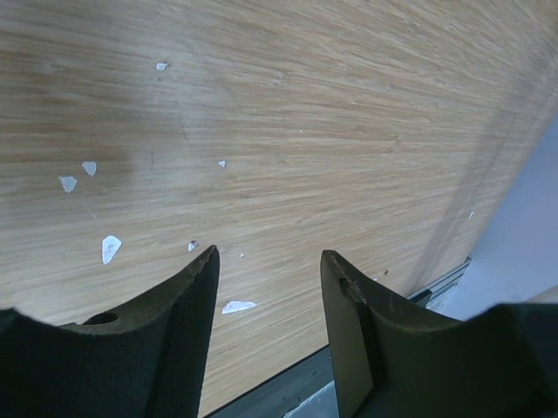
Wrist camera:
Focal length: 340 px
From the camera's point of view, is point [486, 283] or point [219, 214] farther away? Reply in plain English.

Given point [219, 214] and point [486, 283], the farther one from the lens is point [486, 283].

what depth is point [495, 363] at
(in centimeters) Reply in plain English.

The z-distance from the camera to point [495, 363] is 3.8 cm.

At what distance from the camera does point [444, 28] appear (centimeters)? Reply in plain English.

The distance between the lens and point [444, 28] is 25.7 cm.

